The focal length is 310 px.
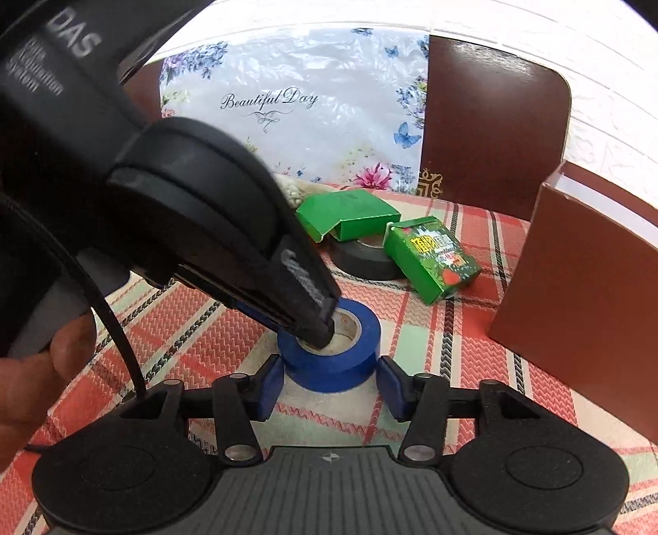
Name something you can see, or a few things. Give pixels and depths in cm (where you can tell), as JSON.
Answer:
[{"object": "brown headboard", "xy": [494, 124], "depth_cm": 32.3}, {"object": "flowered plastic bag", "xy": [296, 107], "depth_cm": 38.8}, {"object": "white brick wall", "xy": [609, 82]}]

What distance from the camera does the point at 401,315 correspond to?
198 millimetres

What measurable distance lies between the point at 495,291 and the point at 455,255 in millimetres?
48

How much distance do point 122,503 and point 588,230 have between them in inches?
7.45

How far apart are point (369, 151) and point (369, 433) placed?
1.237 feet

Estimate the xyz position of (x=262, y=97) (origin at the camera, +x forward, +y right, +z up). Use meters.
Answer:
(0.390, -0.108, 0.294)

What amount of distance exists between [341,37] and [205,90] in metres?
0.24

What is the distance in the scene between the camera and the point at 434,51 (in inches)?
11.59

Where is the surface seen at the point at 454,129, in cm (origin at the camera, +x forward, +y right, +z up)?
(34.6, 16.2, 21.5)

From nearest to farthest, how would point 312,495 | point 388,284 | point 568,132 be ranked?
point 312,495
point 388,284
point 568,132

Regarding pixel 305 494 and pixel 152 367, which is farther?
pixel 152 367

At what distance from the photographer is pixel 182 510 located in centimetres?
3.7

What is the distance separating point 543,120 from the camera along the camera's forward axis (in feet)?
0.96

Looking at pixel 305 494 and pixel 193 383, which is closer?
pixel 305 494

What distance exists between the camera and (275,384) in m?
0.11

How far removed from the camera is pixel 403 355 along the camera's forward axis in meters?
0.17

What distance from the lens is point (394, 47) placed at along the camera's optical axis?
1.006 ft

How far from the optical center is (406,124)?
362 millimetres
